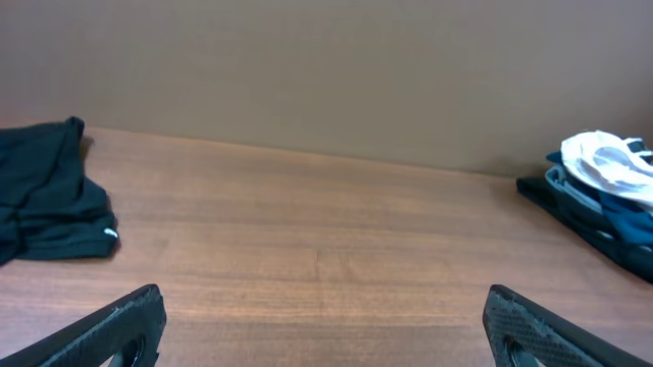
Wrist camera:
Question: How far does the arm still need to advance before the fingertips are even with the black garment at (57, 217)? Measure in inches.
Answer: Approximately 8.3 in.

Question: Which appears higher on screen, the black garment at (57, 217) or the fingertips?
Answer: In the photo, the black garment at (57, 217) appears higher than the fingertips.

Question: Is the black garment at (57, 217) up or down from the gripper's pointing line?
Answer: The gripper should go down.

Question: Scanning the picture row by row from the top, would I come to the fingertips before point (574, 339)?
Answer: Yes.

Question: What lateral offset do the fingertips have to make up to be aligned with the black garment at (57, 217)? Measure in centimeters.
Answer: Probably 27.1 cm to the left.

